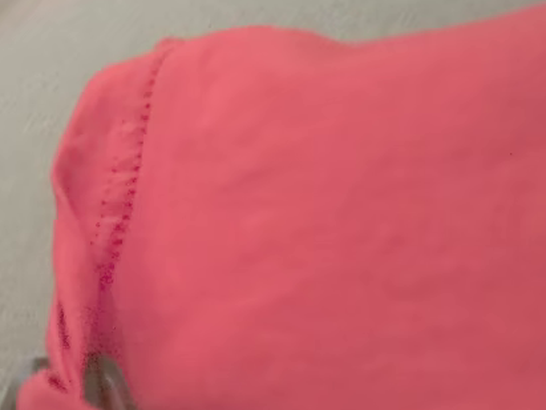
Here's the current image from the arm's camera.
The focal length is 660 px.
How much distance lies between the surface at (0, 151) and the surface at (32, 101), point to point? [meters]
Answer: around 0.038 meters
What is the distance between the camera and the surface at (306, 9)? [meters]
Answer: around 0.259 meters
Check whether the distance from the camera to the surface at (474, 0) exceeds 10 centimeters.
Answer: yes
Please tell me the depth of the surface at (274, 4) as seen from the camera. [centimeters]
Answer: around 27.4 centimeters
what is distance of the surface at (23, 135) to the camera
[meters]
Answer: around 0.298 meters
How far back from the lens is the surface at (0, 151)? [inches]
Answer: around 11.7 inches
